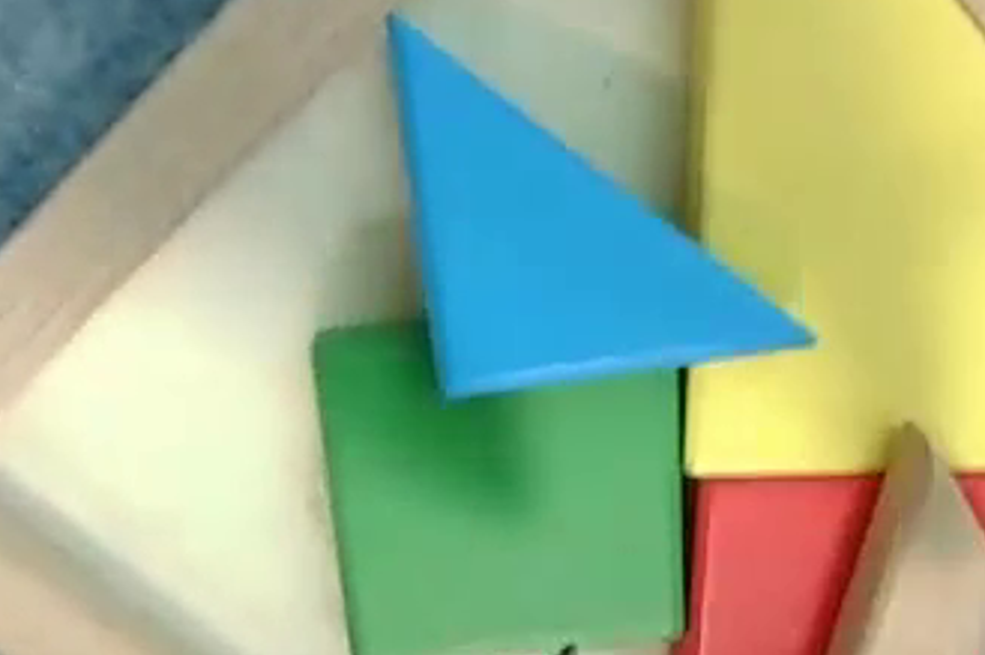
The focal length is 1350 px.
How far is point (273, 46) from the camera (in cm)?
11.8
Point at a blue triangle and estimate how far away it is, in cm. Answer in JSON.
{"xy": [558, 282], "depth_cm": 12.3}
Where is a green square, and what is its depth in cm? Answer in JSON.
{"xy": [504, 521], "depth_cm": 13.7}
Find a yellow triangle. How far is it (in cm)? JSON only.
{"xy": [884, 174], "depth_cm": 13.1}
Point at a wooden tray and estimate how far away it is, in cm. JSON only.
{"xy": [85, 462], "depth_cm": 13.5}
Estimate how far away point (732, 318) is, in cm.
12.6
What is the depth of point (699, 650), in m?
0.147
